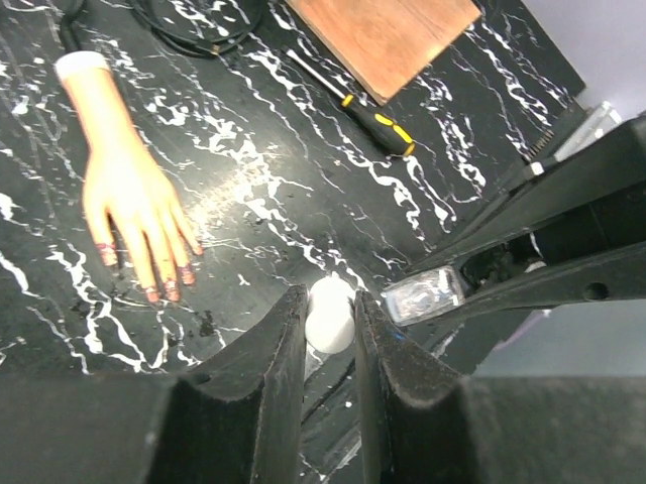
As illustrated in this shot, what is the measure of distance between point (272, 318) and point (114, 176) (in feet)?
1.240

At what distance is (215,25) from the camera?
521mm

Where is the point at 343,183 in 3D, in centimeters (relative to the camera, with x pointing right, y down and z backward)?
(2.6, -7.3, -54.0)

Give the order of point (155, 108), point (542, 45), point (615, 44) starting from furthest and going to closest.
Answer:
point (542, 45)
point (615, 44)
point (155, 108)

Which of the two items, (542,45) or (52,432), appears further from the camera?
(542,45)

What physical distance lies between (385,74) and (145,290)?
0.390 m

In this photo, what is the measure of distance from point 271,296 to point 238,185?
133 millimetres

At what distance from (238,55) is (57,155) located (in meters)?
0.229

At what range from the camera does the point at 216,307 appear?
1.571ft

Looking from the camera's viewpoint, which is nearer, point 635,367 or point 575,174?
point 575,174

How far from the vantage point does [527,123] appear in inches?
24.96

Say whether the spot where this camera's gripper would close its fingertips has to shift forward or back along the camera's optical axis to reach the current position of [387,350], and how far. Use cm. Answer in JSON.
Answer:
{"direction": "back", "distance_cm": 5.9}

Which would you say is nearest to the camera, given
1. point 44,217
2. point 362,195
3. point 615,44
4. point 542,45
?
point 44,217

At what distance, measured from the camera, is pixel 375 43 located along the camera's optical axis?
56.6 cm

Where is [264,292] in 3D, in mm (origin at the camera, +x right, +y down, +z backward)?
(-65, 58, -495)

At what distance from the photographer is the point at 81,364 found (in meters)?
0.436

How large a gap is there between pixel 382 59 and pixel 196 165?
27.5cm

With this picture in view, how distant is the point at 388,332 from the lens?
10.2 cm

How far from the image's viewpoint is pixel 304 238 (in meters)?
0.516

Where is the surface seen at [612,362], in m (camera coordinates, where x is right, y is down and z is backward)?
(0.426, 0.178, -0.621)

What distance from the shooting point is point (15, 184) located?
0.441 metres

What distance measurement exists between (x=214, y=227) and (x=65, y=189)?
15.4 cm

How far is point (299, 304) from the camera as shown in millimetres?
125

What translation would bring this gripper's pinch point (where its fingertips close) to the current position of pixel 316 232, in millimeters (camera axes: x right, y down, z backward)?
(-10, -30, -372)

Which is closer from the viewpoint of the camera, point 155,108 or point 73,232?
point 73,232

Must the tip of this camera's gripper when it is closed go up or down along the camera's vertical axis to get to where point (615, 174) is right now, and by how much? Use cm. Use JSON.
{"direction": "up", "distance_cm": 4.5}

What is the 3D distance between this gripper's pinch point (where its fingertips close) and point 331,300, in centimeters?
1.0
